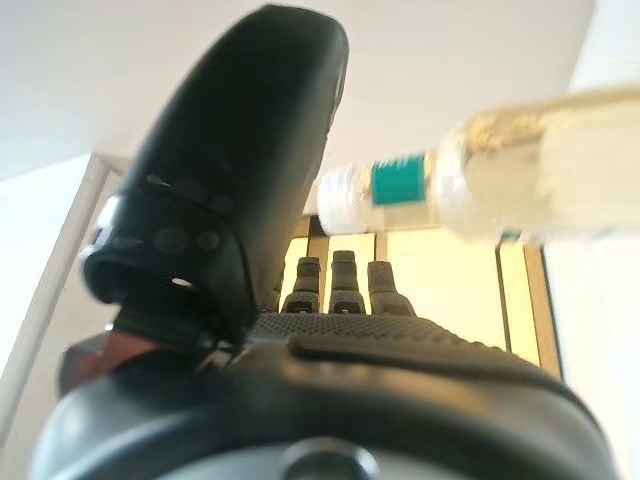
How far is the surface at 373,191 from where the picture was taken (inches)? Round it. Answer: 6 in
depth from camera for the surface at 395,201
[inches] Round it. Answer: 6 in
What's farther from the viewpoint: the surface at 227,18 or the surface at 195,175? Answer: the surface at 227,18
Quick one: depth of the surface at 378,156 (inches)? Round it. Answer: 19 in
